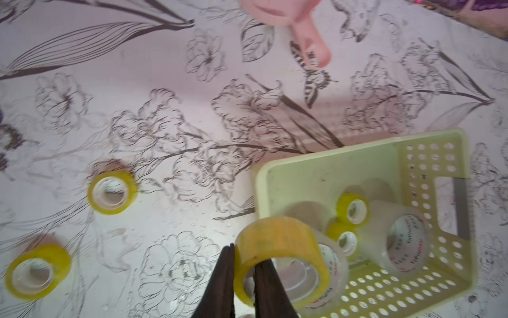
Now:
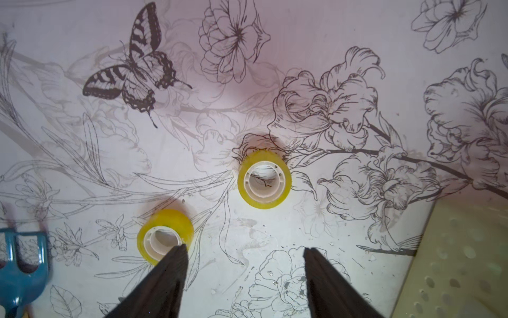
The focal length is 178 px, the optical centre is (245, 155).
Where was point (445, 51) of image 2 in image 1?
[212, 79]
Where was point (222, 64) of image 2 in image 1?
[60, 121]
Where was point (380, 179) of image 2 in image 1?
[208, 165]
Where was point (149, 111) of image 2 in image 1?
[3, 170]
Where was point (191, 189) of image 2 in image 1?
[58, 221]
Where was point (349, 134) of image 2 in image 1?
[173, 142]
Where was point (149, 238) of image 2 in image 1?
[19, 277]
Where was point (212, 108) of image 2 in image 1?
[60, 153]
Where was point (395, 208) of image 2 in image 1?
[227, 181]
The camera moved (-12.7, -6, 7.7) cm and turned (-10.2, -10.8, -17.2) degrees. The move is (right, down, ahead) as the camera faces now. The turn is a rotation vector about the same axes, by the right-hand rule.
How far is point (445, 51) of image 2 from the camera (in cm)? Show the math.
Same point in image 1: (212, 79)
Lens distortion: small, but non-square pixels can throw off triangulation
Depth ≈ 14.4 cm
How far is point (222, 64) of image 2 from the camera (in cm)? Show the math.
Same point in image 1: (60, 121)
Lens distortion: small, but non-square pixels can throw off triangulation
Depth ≈ 14.6 cm
